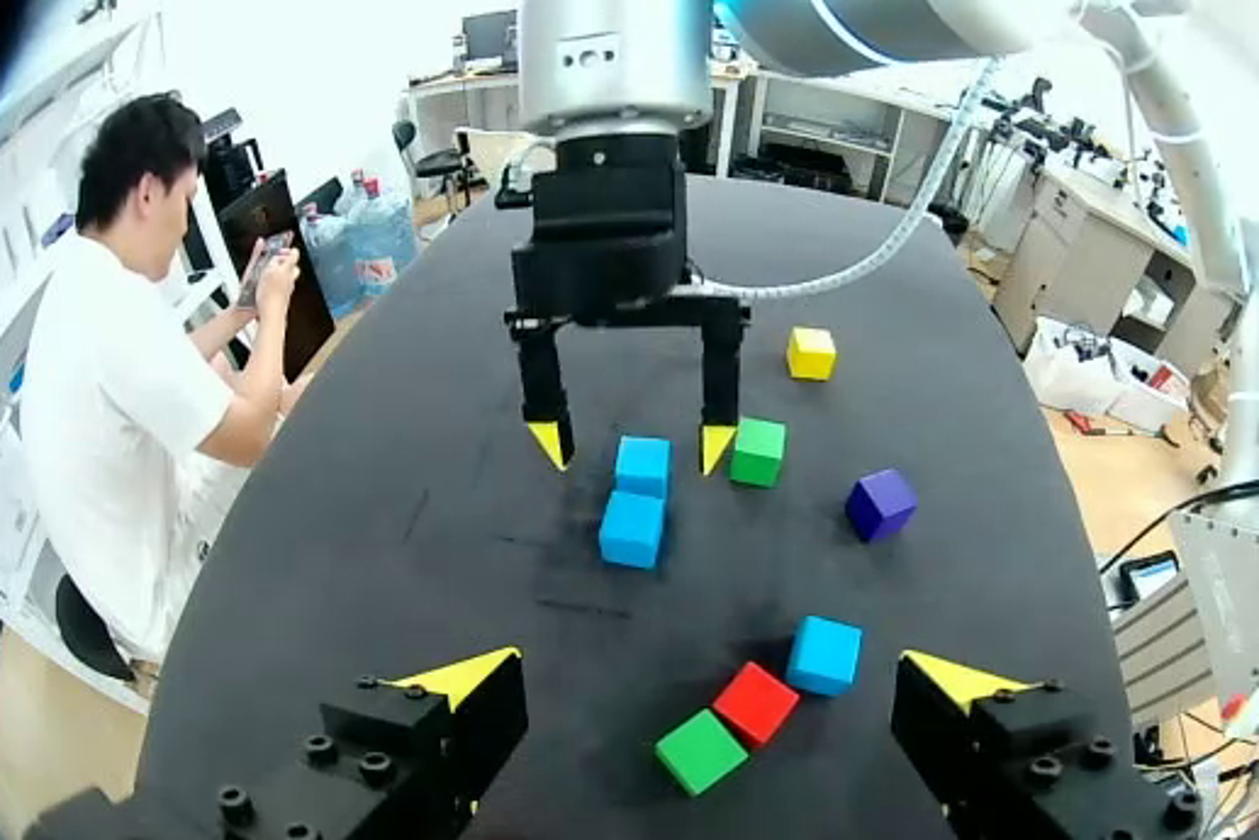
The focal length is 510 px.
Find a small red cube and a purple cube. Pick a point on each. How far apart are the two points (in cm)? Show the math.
Small red cube: pixel (758, 702), depth ≈ 22.2 cm
Purple cube: pixel (882, 502), depth ≈ 29.7 cm
Gap across the image ≈ 12.1 cm
Depth gap = 29.7 - 22.2 = 7.5 cm
Distance = √(gap across the image² + depth gap²) = √(12.1² + 7.5²) = 14.2 cm
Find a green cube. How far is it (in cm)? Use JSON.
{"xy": [697, 751], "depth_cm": 20.5}
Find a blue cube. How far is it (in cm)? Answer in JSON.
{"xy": [821, 665], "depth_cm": 23.4}
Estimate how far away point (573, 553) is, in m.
0.29
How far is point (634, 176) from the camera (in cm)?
20.1
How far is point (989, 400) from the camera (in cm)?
42.0
